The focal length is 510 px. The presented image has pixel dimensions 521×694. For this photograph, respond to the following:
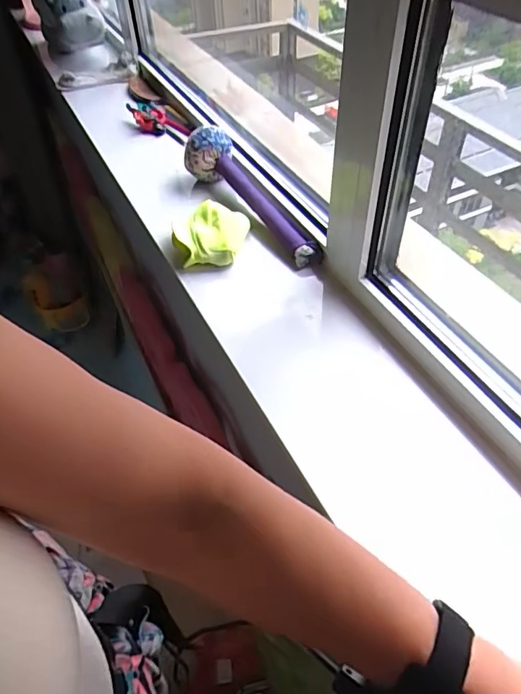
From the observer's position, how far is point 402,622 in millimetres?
295

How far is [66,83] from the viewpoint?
3.546ft

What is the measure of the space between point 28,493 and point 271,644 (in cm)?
121.8

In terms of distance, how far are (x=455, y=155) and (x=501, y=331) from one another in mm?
815

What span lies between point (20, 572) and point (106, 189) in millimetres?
1320

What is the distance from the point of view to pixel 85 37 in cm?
114.8

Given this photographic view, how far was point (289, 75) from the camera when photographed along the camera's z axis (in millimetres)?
1741

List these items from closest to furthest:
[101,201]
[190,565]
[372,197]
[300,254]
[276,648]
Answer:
1. [190,565]
2. [372,197]
3. [300,254]
4. [276,648]
5. [101,201]

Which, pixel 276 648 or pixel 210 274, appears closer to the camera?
pixel 210 274

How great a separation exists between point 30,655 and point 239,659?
1190 mm

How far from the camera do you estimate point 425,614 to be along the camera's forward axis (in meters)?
0.304

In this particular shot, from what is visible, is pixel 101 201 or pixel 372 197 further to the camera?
pixel 101 201

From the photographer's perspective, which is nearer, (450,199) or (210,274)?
(210,274)

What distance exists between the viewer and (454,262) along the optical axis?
812 mm

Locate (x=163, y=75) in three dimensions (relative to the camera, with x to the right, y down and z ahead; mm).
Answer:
(-209, -587, 1093)

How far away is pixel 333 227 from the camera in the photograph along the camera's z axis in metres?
0.668

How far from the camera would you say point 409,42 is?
1.440ft

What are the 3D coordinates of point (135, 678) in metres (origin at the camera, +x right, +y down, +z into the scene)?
(-0.095, 0.252, 0.384)

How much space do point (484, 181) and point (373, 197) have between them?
122.0 centimetres

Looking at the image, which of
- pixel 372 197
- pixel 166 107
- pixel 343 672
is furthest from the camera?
pixel 166 107

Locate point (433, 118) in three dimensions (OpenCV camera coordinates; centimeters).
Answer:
(42.6, -56.6, 124.9)

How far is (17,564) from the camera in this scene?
8.14 inches

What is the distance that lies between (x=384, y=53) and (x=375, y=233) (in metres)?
0.191
